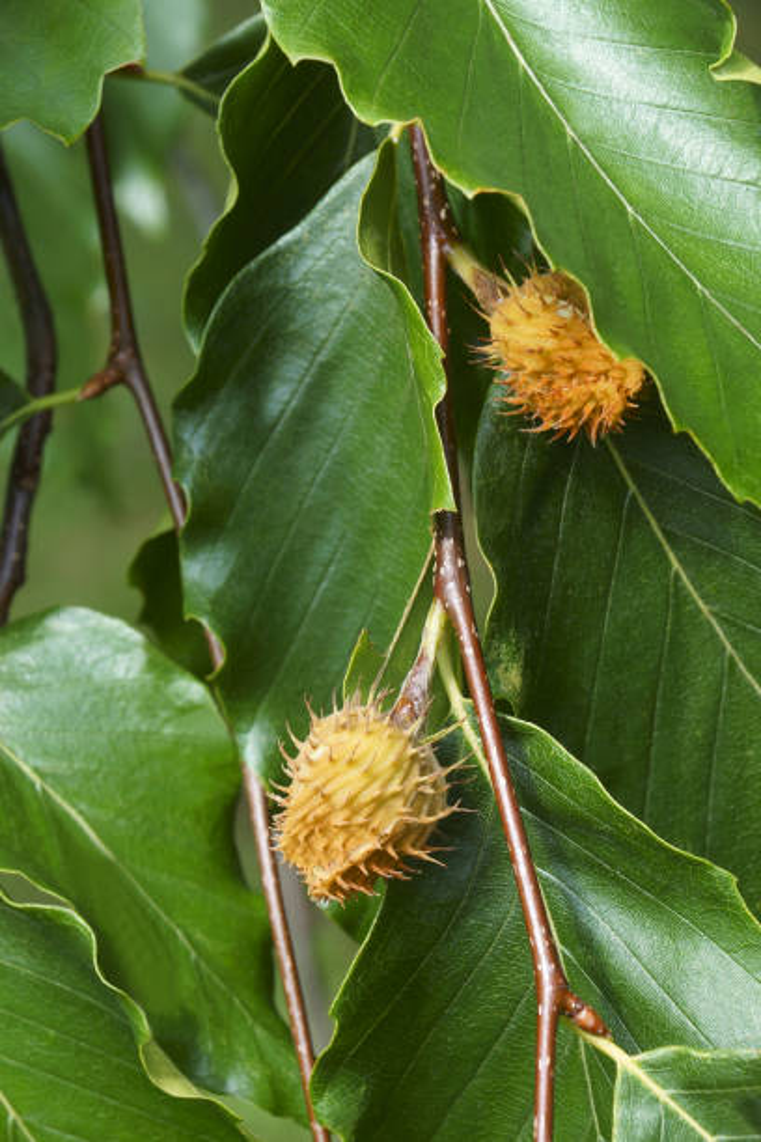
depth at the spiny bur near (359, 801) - 9.3 in
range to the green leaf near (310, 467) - 11.4 in
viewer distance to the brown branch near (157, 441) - 12.2 in
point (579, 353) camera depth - 9.5 in
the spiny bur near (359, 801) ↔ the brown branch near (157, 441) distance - 3.5 in
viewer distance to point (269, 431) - 11.4 in
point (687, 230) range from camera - 9.2 in
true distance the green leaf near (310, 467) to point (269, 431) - 0.3 in
